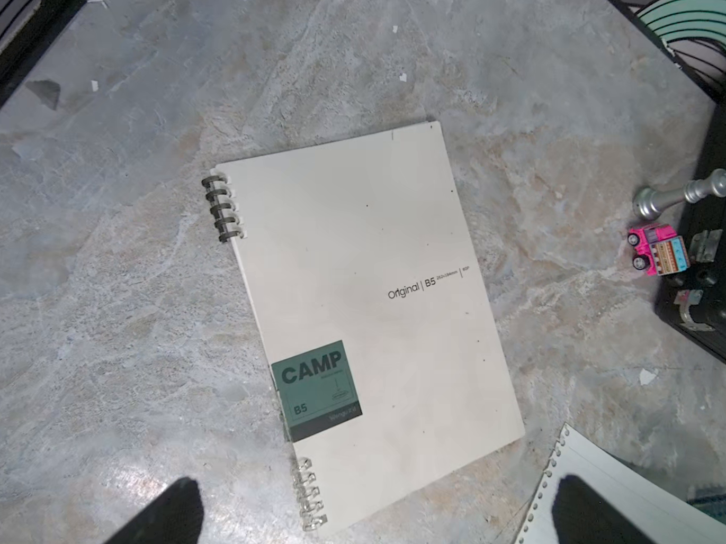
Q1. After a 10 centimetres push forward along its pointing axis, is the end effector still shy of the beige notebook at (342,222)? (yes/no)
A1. Yes

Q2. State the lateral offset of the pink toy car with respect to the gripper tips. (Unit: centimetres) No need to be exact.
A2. Right: 26 centimetres

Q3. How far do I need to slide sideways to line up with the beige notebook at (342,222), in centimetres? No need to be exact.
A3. Left: 3 centimetres

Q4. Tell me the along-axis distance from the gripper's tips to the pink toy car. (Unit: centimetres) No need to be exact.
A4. Approx. 25 centimetres

